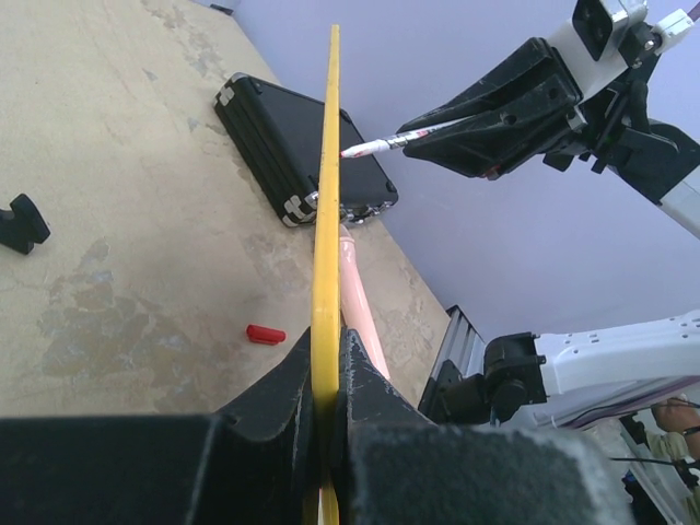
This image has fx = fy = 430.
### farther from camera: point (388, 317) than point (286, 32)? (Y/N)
N.

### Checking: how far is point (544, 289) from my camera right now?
30.5 in.

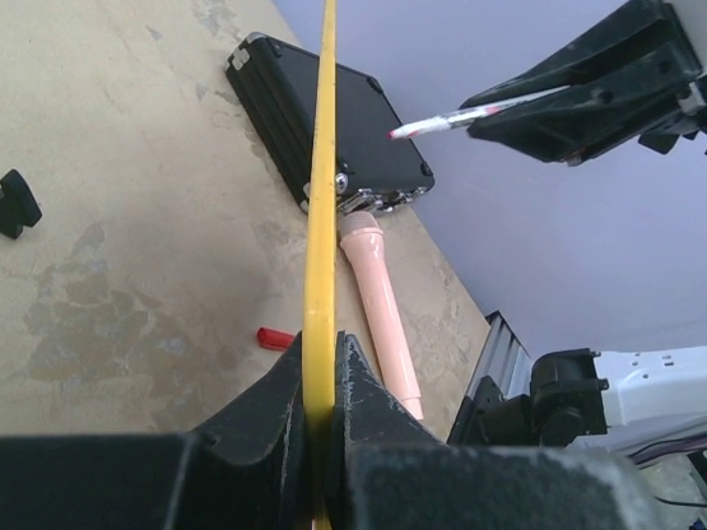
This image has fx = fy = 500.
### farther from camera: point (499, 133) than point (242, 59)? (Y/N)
N.

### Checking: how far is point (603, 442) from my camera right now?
31.5 in.

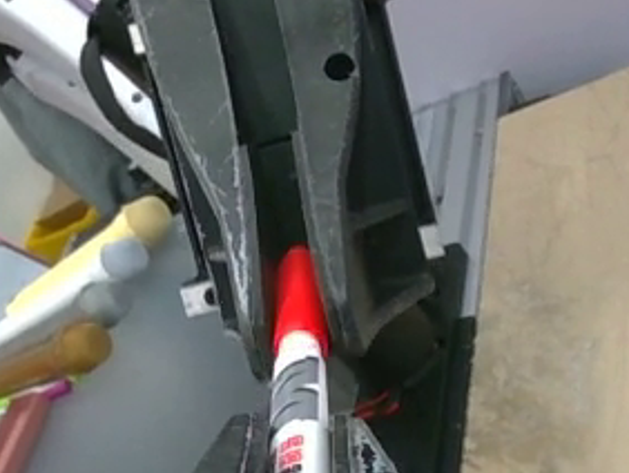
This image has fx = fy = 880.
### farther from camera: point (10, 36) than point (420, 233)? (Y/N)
Y.

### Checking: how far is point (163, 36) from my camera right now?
9.3 in.

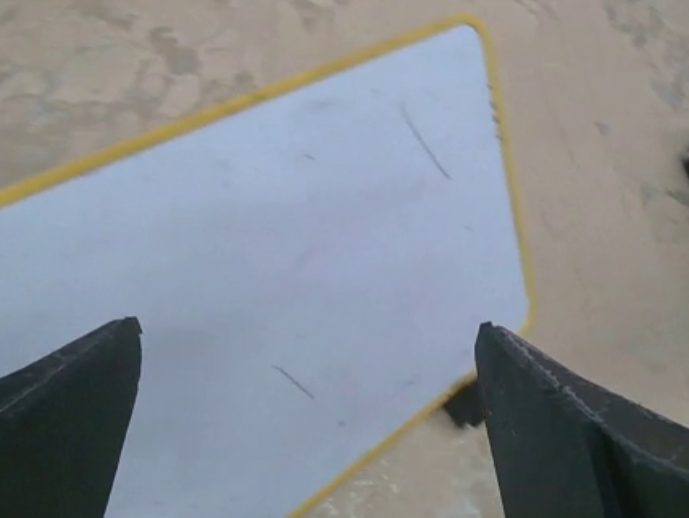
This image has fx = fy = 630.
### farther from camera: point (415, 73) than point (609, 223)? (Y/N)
N.

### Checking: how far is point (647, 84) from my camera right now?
24.2 in.

